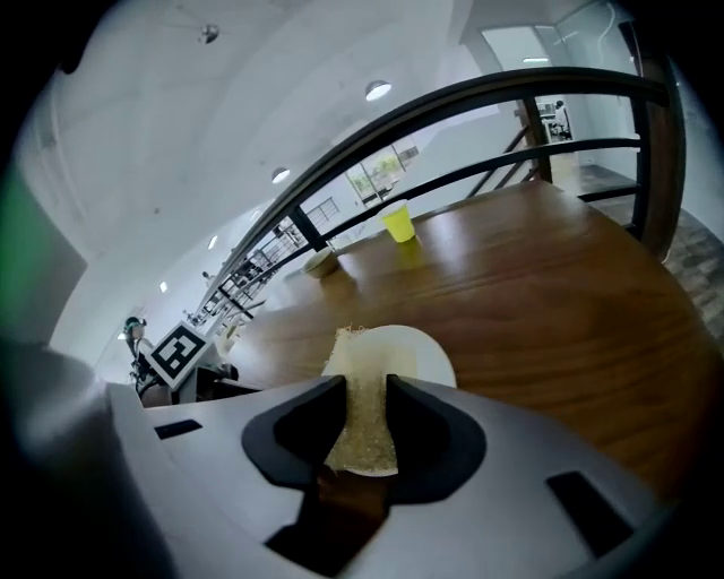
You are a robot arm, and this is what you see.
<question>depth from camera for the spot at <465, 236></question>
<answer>approximately 275 millimetres</answer>
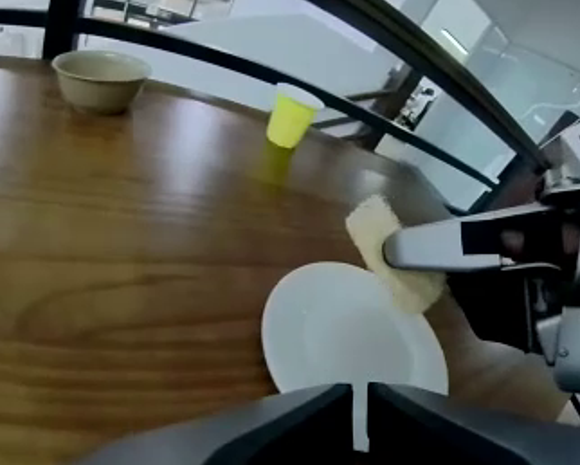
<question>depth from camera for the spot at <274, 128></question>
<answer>approximately 404 millimetres</answer>
